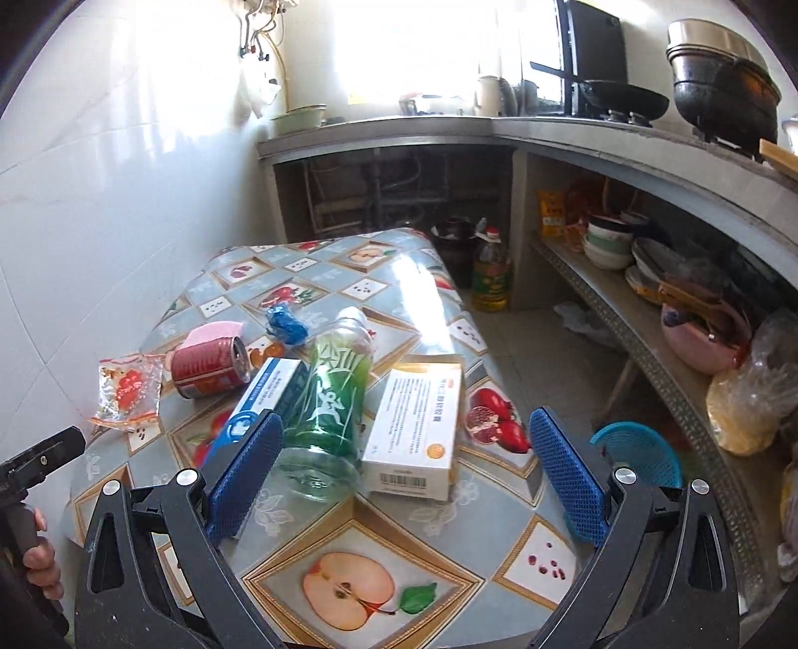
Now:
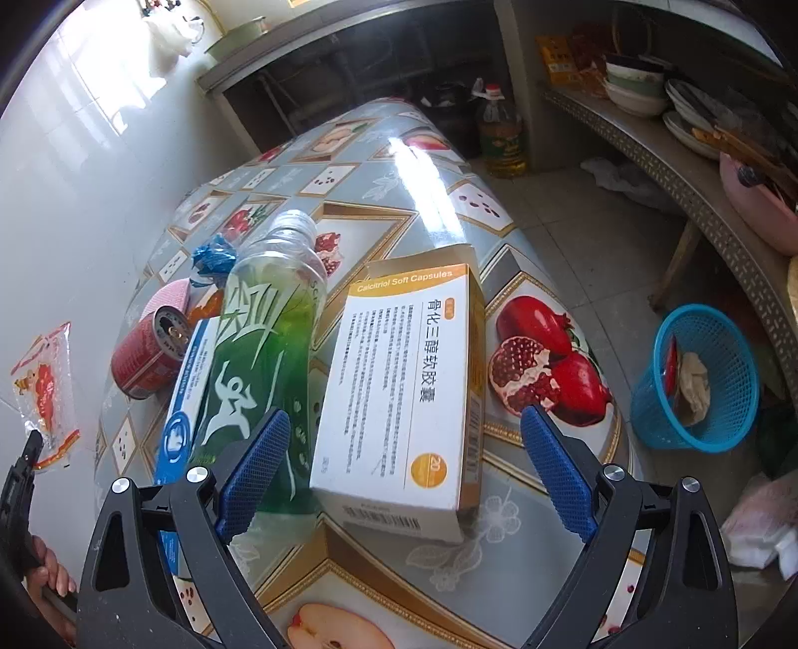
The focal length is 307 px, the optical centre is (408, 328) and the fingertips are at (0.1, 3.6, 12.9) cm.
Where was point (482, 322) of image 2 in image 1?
[464, 395]
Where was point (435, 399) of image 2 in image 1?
[441, 421]
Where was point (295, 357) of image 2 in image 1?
[360, 392]
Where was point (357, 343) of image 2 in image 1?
[398, 392]
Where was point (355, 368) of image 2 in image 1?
[397, 403]
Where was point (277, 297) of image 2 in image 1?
[355, 357]
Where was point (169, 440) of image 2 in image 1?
[234, 428]
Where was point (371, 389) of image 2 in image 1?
[406, 414]
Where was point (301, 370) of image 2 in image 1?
[362, 401]
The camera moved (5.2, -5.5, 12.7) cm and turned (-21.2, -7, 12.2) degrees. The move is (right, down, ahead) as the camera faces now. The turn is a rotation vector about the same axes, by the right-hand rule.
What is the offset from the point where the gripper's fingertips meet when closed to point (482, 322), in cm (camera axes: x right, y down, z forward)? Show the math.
Same point in image 1: (464, 395)
Lens distortion: small
With the camera's turn undone = (464, 395) rotated by (21.2, 7, -12.2) degrees = (505, 263)
Disparity in y = 263 - 322 = -59 px
Pixels from centre = 263 - 328 = -65 px
Depth = (focal length * move down - pixels from centre * move ahead) / disparity = (307 * (-5.5) - (-65) * 12.7) / (-59) = (-1688.5 - (-825.5)) / (-59) = -863 / (-59) = 14.6 cm
Right of the camera = (x - centre x) * depth / focal length = (482 - 408) * 14.6 / 307 = 3.5 cm
Down from the camera = (y - centre y) * depth / focal length = (322 - 328) * 14.6 / 307 = -0.3 cm
Offset = (right, down, depth) - fingertips = (3.5, -0.3, 14.6) - (0.1, 3.6, 12.9) = (3.4, -3.9, 1.7) cm
Would the fingertips close on that exact spot? no
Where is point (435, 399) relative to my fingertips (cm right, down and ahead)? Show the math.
Same point in image 1: (441, 421)
Lens distortion: small
With the camera's turn undone = (441, 421) rotated by (21.2, 7, -12.2) degrees = (485, 293)
Disparity in y = 293 - 399 = -106 px
Pixels from centre = 293 - 328 = -35 px
Depth = (focal length * move down - pixels from centre * move ahead) / disparity = (307 * (-5.5) - (-35) * 12.7) / (-106) = (-1688.5 - (-444.5)) / (-106) = -1244 / (-106) = 11.7 cm
Right of the camera = (x - centre x) * depth / focal length = (435 - 408) * 11.7 / 307 = 1.0 cm
Down from the camera = (y - centre y) * depth / focal length = (399 - 328) * 11.7 / 307 = 2.7 cm
Offset = (right, down, depth) - fingertips = (1.0, 2.7, 11.7) - (0.1, 3.6, 12.9) = (0.9, -0.9, -1.2) cm
Would the fingertips close on that exact spot? maybe
